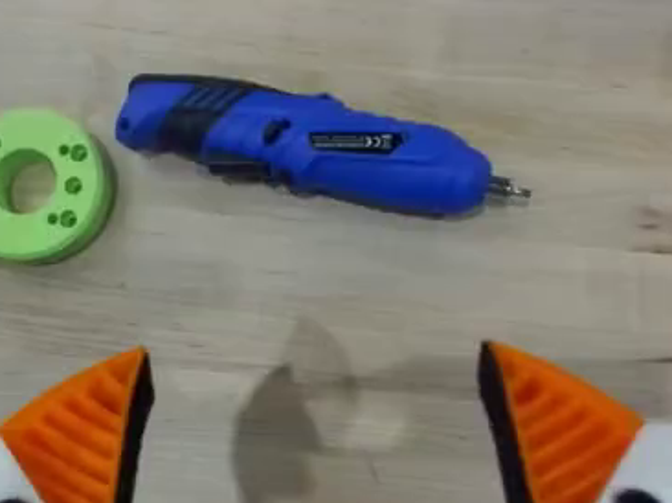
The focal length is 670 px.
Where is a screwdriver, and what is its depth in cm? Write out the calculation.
Pixel: (263, 134)
Edges: (122, 108), (511, 180)
Size in pixels = sqrt((511 - 122)^2 + (180 - 108)^2) = 396 px
Physical size: about 21.7 cm
Depth = focal length * physical size / size in pixels = 670 * 21.7 / 396 = 36.7 cm
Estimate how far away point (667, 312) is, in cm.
36.9
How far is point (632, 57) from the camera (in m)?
0.387
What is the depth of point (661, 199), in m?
0.377
